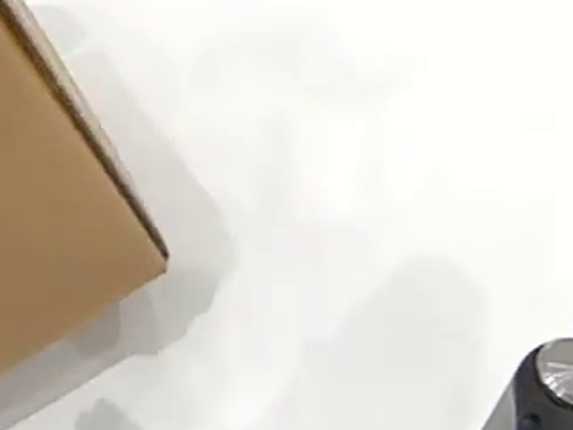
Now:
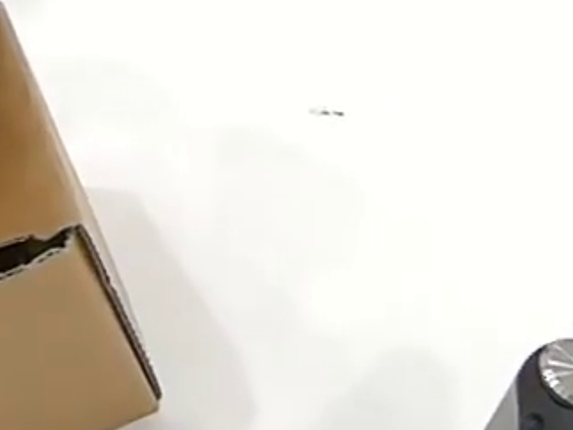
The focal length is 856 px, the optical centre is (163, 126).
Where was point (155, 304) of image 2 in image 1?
[152, 198]
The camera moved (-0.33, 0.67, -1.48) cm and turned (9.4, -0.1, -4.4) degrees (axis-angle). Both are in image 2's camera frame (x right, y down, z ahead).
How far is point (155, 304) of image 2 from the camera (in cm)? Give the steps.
Match in image 1: (152, 198)
Lens distortion: small
Without the rotation = (152, 198) rotated by (-9.4, 0.1, 4.4) degrees = (142, 342)
Shift in y = 342 - 304 = 38 px
Pixels from centre = 342 - 126 = 216 px
Depth = (focal length * move down - pixels from centre * move ahead) / shift = (856 * 0.67 - 216 * (-1.48)) / 38 = (573.52 - (-319.68)) / 38 = 893.2 / 38 = 23.5 cm
